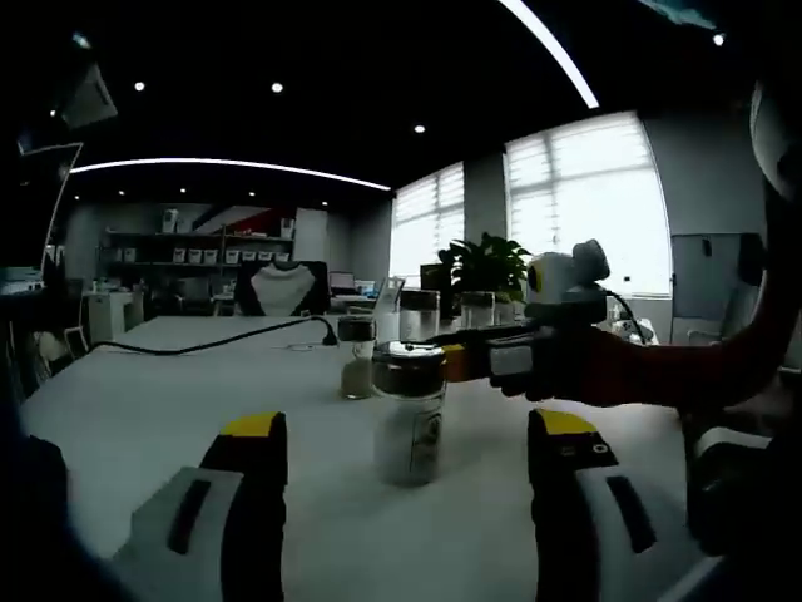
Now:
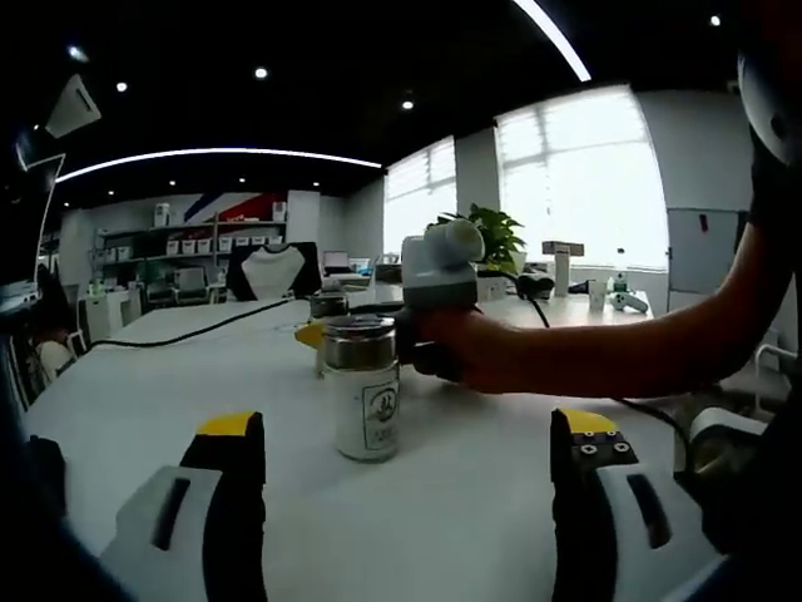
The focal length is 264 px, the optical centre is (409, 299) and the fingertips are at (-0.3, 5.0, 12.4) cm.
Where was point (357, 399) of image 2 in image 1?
[406, 424]
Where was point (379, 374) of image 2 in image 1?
[428, 400]
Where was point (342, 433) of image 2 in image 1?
[382, 457]
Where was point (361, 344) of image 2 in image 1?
[412, 371]
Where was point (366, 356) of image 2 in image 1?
[418, 383]
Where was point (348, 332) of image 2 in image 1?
[400, 359]
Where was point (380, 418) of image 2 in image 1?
[427, 443]
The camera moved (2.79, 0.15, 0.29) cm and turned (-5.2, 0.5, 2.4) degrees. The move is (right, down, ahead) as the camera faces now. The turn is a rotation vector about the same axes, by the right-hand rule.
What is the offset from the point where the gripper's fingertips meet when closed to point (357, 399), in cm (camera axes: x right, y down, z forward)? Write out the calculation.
In image 1: (406, 424)
Lens distortion: small
Corrected for the turn = (406, 424) rotated by (5.2, -0.5, -2.4) degrees = (408, 396)
Shift in x = 408 − 357 = 51 px
Pixels from centre = 408 − 409 = -1 px
Depth = (focal length × move right − pixels from centre × move ahead) / shift = (264 × 2.79 − (-1) × 0.29) / 51 = (736.56 − (-0.29)) / 51 = 736.85 / 51 = 14.4 cm
Right of the camera ≈ -3.0 cm
Down from the camera ≈ 5.9 cm
Offset = (right, down, depth) − fingertips = (-3.0, 5.9, 14.4) − (-0.3, 5.0, 12.4) = (-2.7, 0.9, 2.0) cm
Between the fingers? no
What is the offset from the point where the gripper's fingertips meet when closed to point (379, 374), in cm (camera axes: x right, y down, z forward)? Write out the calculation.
In image 1: (428, 400)
Lens distortion: small
Corrected for the turn = (428, 400) rotated by (5.2, -0.5, -2.4) degrees = (429, 373)
Shift in x = 429 − 379 = 50 px
Pixels from centre = 429 − 409 = 20 px
Depth = (focal length × move right − pixels from centre × move ahead) / shift = (264 × 2.79 − 20 × 0.29) / 50 = (736.56 − 5.8) / 50 = 730.76 / 50 = 14.6 cm
Right of the camera ≈ -1.8 cm
Down from the camera ≈ 4.3 cm
Offset = (right, down, depth) − fingertips = (-1.8, 4.3, 14.6) − (-0.3, 5.0, 12.4) = (-1.5, -0.7, 2.2) cm
Between the fingers? no
